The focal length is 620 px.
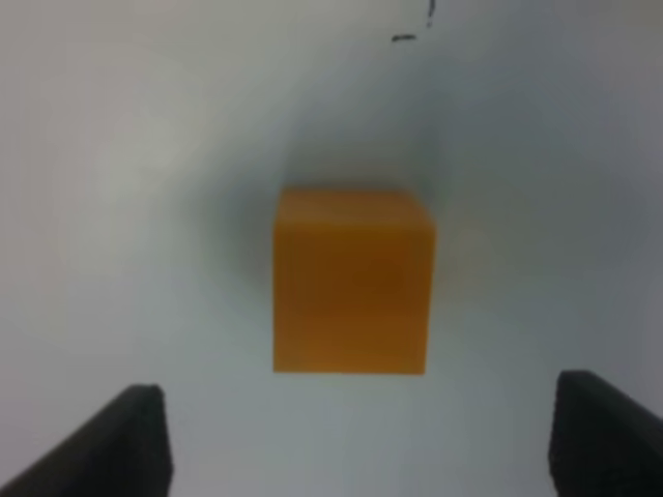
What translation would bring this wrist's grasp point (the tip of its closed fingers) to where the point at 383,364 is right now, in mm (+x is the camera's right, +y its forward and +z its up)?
(9, 36, 3)

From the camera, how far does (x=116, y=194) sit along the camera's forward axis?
18.5cm

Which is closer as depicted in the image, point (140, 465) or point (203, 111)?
point (140, 465)

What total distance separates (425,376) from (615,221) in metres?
0.075

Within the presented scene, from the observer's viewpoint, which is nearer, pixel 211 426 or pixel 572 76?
pixel 572 76

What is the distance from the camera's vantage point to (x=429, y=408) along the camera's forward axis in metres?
0.206

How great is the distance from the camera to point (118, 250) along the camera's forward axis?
0.623 feet

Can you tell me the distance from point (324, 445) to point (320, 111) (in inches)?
4.29

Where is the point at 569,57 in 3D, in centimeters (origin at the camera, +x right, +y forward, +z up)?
(6.7, 17.7, 5.5)

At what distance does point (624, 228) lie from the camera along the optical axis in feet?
0.625

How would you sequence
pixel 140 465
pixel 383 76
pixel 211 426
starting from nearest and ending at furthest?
pixel 140 465
pixel 383 76
pixel 211 426

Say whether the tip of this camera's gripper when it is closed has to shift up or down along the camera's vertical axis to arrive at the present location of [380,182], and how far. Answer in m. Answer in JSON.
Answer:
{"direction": "up", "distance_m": 0.051}

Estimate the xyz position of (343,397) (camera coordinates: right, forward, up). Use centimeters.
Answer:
(0.5, 20.4, -4.7)

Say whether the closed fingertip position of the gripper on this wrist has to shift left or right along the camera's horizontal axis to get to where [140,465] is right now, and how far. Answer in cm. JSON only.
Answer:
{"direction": "left", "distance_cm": 3.6}

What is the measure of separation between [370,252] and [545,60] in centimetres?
8.0

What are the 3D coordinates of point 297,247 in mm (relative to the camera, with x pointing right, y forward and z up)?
(-7, 147, 1)

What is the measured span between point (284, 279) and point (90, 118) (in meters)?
0.079

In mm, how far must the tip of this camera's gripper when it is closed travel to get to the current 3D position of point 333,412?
89

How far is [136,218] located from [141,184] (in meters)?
0.011

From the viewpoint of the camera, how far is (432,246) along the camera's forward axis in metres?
0.147

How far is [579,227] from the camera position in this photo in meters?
0.190

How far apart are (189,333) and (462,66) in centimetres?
11.5

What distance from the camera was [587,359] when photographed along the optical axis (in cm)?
20.2

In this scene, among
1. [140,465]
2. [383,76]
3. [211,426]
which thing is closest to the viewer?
[140,465]

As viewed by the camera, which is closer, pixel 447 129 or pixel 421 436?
pixel 447 129

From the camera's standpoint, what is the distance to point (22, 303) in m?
0.194

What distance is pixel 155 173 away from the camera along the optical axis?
18.4 cm
